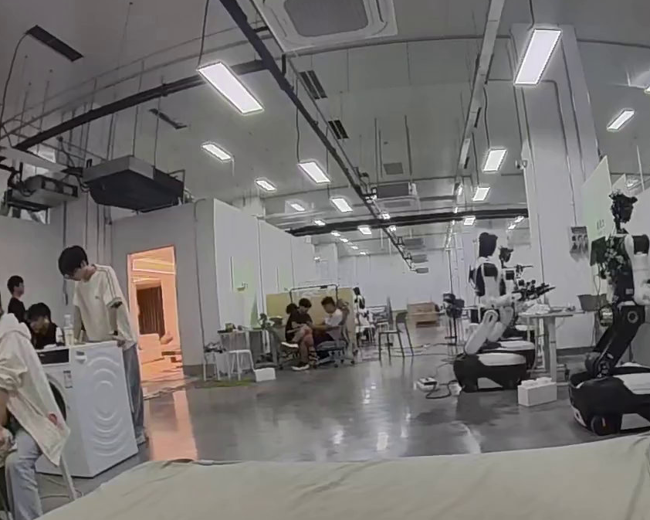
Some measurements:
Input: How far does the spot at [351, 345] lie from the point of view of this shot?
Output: 7462 mm
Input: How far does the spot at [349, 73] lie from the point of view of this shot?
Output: 7804 mm
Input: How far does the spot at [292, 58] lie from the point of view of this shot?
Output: 7447 mm
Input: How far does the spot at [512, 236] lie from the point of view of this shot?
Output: 7904 mm
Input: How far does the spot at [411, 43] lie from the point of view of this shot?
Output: 6835 mm
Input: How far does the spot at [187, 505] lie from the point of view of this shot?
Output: 922 mm
